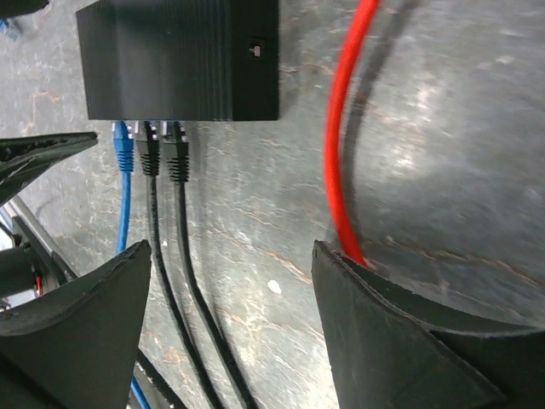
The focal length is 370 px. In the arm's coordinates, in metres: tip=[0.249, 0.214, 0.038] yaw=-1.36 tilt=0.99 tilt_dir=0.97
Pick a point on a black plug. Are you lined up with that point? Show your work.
Black plug: pixel (174, 132)
Where the gripper would land, going straight down: (283, 230)
Gap right in the picture ≈ -0.070 m
Gap up in the picture ≈ 0.044 m
Picture right, in the arm's axes = (cos(yaw), sin(yaw)) = (cos(-1.36), sin(-1.36)) = (0.209, -0.978)
Picture up, in the arm's axes = (-sin(yaw), cos(yaw)) = (0.978, 0.209)
Move = gap right * picture right + gap up * picture up = -0.070 * (0.209, -0.978) + 0.044 * (0.978, 0.209) = (0.028, 0.078) m
Target = tip + move = (0.249, 0.214) + (0.028, 0.078) = (0.277, 0.292) m
Distance to move = sqrt(0.028^2 + 0.078^2) = 0.083 m
Lined up (within 0.02 m)? 0.083 >= 0.02, so no
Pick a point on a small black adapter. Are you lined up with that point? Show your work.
Small black adapter: pixel (179, 55)
Where the gripper would land, going straight down: (283, 230)
Gap right in the picture ≈ -0.036 m
Gap up in the picture ≈ 0.078 m
Picture right, in the arm's axes = (cos(yaw), sin(yaw)) = (cos(-1.36), sin(-1.36)) = (0.209, -0.978)
Picture up, in the arm's axes = (-sin(yaw), cos(yaw)) = (0.978, 0.209)
Move = gap right * picture right + gap up * picture up = -0.036 * (0.209, -0.978) + 0.078 * (0.978, 0.209) = (0.069, 0.052) m
Target = tip + move = (0.249, 0.214) + (0.069, 0.052) = (0.318, 0.266) m
Distance to move = sqrt(0.069^2 + 0.052^2) = 0.086 m
Lined up (within 0.02 m)? 0.086 >= 0.02, so no
